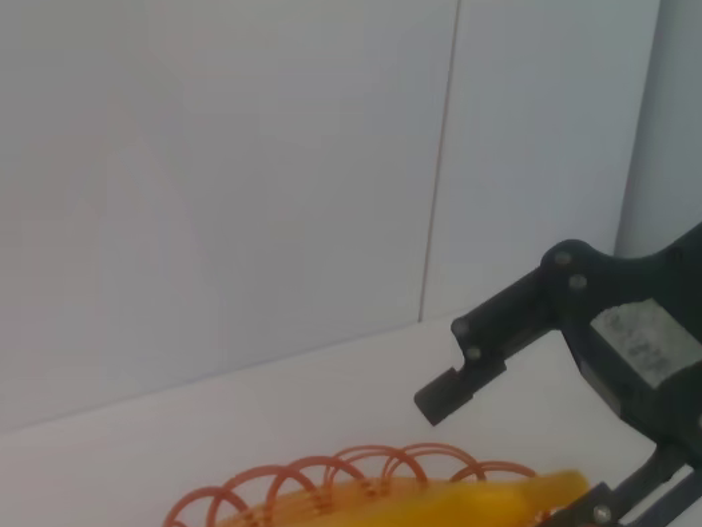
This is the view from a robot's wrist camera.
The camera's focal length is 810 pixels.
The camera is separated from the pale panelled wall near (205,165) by 495 mm.
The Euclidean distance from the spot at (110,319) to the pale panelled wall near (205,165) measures 107 mm.
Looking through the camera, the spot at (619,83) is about 863 mm away.
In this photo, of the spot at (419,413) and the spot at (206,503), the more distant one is the spot at (419,413).
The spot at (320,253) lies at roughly 590 mm from the camera.
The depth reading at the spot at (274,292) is 566 mm.
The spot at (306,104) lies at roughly 544 mm from the camera.
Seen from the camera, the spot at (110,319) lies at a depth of 472 mm.
